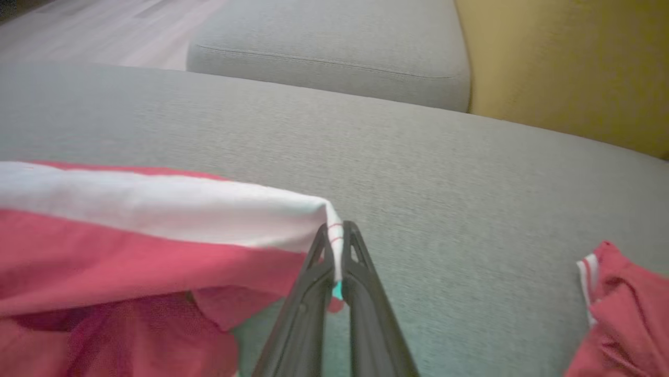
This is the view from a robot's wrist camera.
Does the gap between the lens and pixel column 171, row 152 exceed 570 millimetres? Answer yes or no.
No

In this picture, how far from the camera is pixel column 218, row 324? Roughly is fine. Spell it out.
One hundred thirty-five millimetres

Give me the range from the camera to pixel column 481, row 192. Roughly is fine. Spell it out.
Two hundred twenty-one millimetres

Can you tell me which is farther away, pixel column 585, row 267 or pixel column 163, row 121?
Pixel column 163, row 121

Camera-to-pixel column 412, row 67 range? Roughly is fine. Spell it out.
Four hundred thirty-five millimetres

